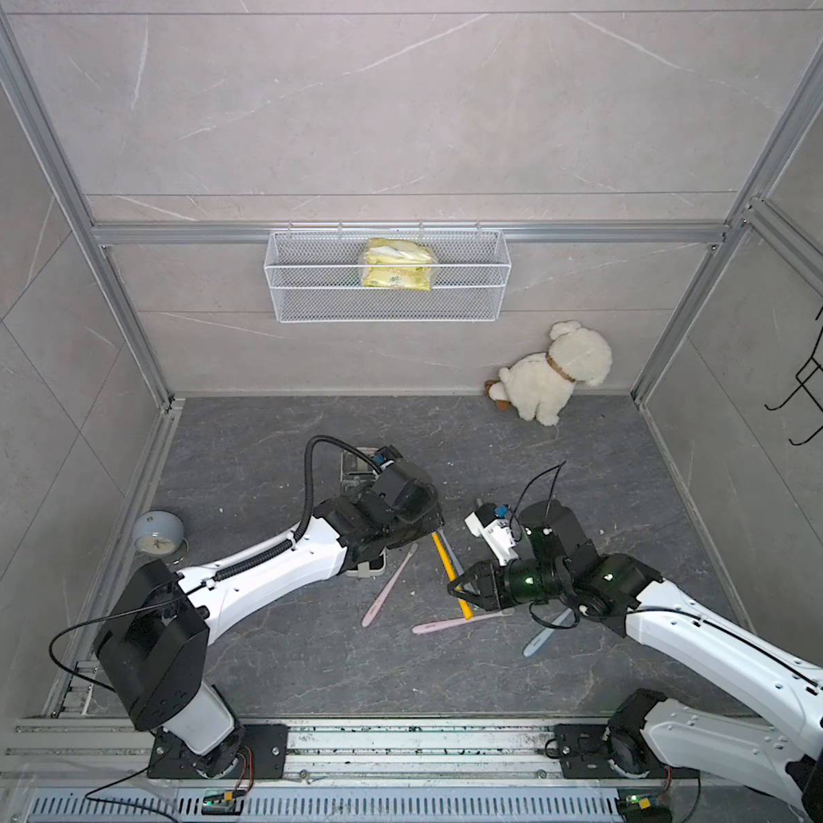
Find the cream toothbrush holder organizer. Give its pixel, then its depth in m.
(362, 470), 1.080 m
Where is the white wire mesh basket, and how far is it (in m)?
(470, 279), 0.907 m
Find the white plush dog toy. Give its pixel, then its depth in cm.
(538, 386), 111.5 cm
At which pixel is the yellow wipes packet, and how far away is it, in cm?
(402, 263), 89.2 cm
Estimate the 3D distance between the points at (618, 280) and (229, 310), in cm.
82.0
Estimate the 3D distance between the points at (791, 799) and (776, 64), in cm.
97.4
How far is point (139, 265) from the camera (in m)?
1.00
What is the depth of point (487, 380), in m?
1.23
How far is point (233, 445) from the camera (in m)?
1.14
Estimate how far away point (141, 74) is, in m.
0.76
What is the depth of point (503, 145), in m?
0.83
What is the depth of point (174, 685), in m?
0.44
